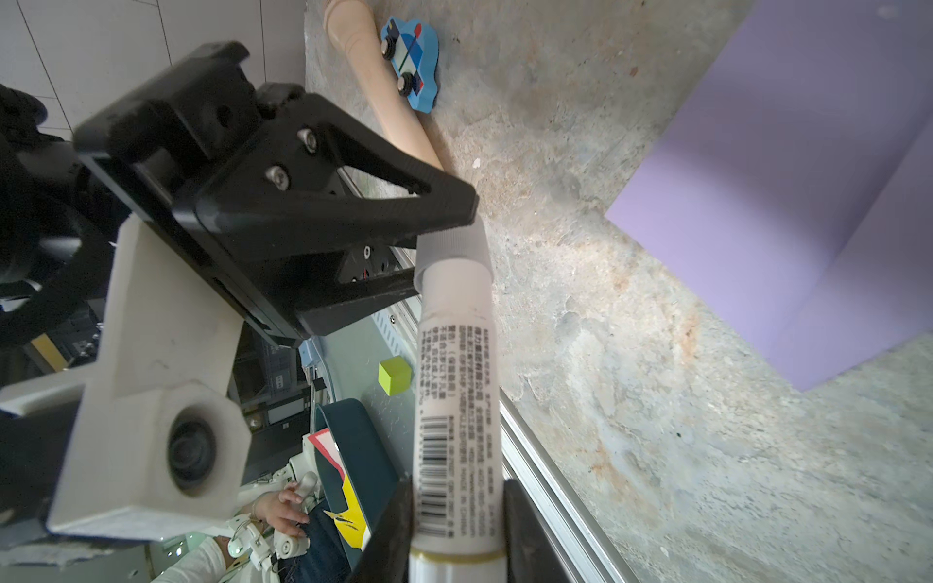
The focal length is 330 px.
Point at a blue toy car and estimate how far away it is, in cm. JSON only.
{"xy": [409, 39], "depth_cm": 26.1}
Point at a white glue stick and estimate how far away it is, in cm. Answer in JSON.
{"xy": [458, 541], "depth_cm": 7.4}
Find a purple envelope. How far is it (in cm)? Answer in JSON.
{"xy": [775, 197], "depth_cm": 12.7}
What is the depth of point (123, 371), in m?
0.08
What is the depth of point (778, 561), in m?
0.15
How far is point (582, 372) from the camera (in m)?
0.22
